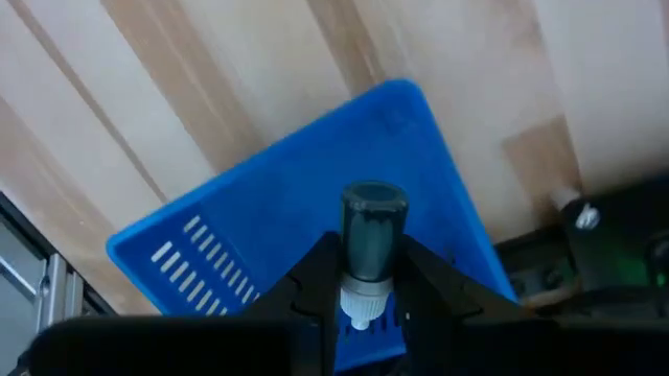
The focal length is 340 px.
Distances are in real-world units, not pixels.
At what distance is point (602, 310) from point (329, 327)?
0.156 metres

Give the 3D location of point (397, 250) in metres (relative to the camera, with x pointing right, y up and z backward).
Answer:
(0.017, -0.016, -0.091)

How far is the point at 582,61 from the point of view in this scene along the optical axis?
0.152 metres

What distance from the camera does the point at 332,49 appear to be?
0.161 metres

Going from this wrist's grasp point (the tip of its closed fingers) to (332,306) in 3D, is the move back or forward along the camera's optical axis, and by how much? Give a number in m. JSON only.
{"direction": "back", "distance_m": 0.035}

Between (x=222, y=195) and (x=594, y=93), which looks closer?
(x=594, y=93)

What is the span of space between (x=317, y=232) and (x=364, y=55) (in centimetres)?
10.1

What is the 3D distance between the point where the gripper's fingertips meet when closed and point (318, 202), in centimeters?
8.8

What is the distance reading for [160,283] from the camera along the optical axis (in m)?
0.162

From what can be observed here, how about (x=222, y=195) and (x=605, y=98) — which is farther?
(x=222, y=195)

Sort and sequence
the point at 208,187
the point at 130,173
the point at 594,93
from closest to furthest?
the point at 208,187 < the point at 594,93 < the point at 130,173

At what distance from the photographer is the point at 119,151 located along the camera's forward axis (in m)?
0.197

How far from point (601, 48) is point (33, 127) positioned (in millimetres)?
299

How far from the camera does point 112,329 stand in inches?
1.38

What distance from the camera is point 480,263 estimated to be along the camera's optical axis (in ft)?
0.464

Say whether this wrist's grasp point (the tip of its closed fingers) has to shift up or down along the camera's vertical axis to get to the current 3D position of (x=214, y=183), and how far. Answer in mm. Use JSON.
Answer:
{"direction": "up", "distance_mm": 21}

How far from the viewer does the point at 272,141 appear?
184 millimetres

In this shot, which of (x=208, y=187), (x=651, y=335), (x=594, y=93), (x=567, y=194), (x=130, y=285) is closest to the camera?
(x=651, y=335)

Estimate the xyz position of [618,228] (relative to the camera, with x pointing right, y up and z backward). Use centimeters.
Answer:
(13.4, -1.8, -15.9)

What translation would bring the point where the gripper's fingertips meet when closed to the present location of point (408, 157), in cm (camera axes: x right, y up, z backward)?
(2.8, 3.6, -6.8)

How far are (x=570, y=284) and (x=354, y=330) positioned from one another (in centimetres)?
11.3

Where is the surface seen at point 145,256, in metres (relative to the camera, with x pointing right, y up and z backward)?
(-0.090, -0.031, -0.161)

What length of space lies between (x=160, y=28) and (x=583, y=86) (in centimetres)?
20.4

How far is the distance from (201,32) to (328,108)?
0.236 ft

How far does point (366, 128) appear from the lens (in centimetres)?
17.4

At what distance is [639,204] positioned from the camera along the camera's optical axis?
15.8 centimetres

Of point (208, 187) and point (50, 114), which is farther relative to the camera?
point (50, 114)
